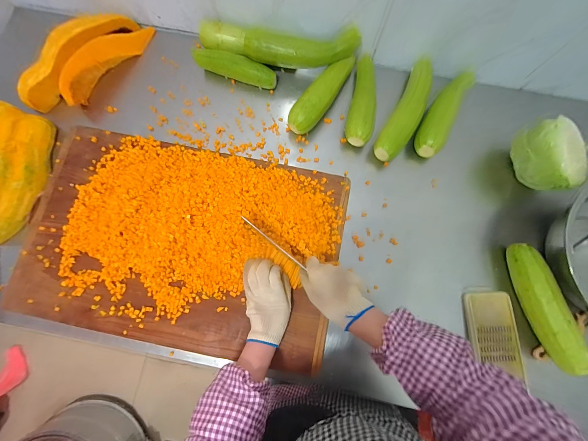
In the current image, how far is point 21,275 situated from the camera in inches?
21.83

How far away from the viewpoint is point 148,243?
0.53 m

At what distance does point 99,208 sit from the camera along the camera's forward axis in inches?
22.11

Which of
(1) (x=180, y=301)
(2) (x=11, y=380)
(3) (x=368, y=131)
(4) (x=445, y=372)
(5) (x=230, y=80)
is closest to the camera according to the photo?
(4) (x=445, y=372)

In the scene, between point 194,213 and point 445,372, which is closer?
point 445,372

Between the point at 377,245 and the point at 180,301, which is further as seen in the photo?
the point at 377,245

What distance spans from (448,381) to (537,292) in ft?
1.29

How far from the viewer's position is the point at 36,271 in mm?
556

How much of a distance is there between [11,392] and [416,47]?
2254mm

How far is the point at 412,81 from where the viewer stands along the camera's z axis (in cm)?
62.7

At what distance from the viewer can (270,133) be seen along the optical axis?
25.41 inches

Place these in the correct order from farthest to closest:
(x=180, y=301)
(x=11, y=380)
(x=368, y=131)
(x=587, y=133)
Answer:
(x=11, y=380)
(x=587, y=133)
(x=368, y=131)
(x=180, y=301)

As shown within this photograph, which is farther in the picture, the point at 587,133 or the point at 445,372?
the point at 587,133

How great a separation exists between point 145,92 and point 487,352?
1024mm

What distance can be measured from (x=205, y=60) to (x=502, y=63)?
0.75 meters

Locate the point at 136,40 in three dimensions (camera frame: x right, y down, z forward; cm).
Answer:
(-43.5, -49.6, 69.4)

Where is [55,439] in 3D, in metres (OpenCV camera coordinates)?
(-0.973, 0.893, 1.027)

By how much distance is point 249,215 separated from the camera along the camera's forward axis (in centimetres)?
54.5

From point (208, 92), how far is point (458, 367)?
30.07 inches

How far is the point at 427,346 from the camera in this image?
32.9 centimetres

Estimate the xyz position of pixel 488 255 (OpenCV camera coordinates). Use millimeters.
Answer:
(485, 87, 627)

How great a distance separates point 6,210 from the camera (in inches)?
22.40

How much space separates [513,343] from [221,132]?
828mm
